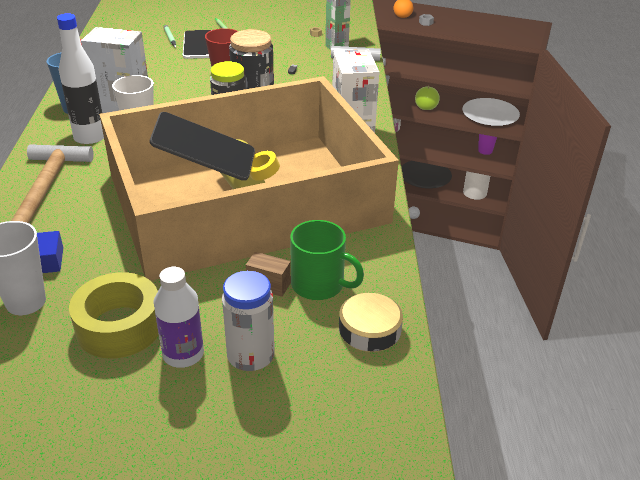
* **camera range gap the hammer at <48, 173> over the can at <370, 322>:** 28.0 cm
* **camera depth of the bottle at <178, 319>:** 90.6 cm
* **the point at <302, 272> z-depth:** 103.8 cm
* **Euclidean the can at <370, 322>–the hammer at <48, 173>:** 63.5 cm
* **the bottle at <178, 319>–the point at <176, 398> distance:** 10.0 cm
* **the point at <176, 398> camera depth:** 92.0 cm
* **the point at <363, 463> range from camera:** 85.1 cm
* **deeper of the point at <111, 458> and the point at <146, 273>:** the point at <146, 273>
